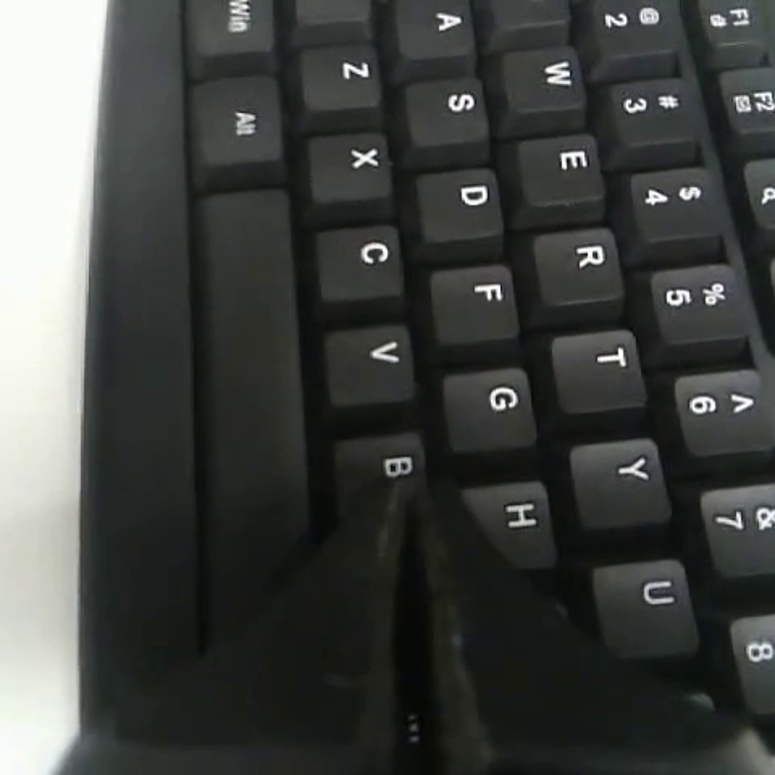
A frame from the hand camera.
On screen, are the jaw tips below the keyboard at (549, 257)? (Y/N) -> Y.
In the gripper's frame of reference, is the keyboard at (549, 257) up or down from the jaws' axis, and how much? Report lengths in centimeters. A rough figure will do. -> 4 centimeters up relative to the gripper axis.
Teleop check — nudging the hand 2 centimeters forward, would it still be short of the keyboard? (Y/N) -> Y
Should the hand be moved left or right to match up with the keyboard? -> right
